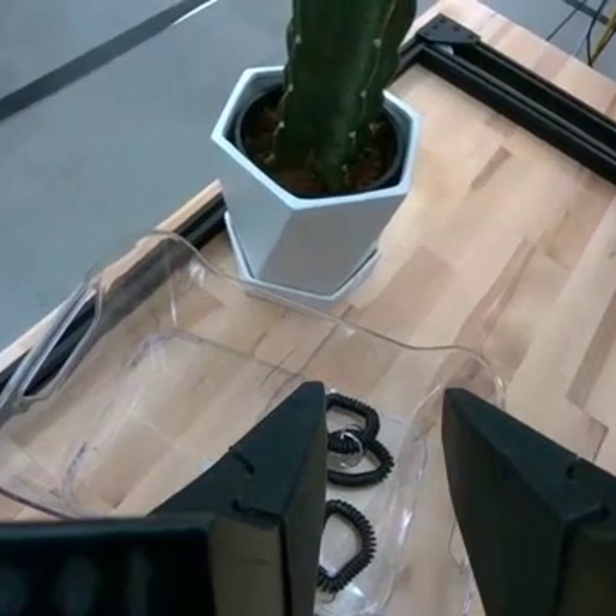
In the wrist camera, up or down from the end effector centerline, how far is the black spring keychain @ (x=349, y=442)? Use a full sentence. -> In the eye-in-hand camera, the up/down gap between the gripper's aim and the black spring keychain @ (x=349, y=442) is 17.0cm down.
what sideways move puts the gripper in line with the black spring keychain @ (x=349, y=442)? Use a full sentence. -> Compared with the fingertips, the black spring keychain @ (x=349, y=442) sits off to the side by 0.5cm left.
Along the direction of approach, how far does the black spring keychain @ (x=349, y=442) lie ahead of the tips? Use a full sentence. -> Measured along the approach axis, the fingertips are short of the black spring keychain @ (x=349, y=442) by 25.1cm.
